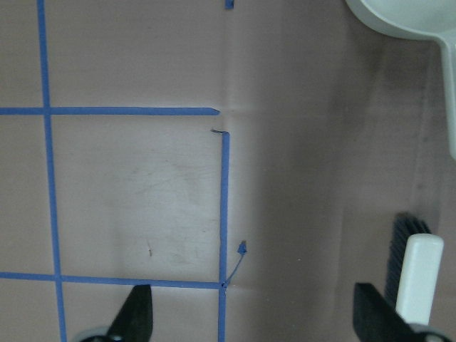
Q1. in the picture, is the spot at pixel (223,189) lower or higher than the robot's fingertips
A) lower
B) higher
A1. B

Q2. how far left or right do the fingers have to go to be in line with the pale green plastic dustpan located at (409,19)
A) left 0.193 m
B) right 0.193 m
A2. B

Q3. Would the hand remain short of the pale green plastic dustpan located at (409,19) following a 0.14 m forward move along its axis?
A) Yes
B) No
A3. A

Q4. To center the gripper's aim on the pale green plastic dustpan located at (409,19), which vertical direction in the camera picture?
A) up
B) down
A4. A

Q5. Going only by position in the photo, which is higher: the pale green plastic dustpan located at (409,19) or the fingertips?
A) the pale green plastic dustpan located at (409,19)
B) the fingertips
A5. A

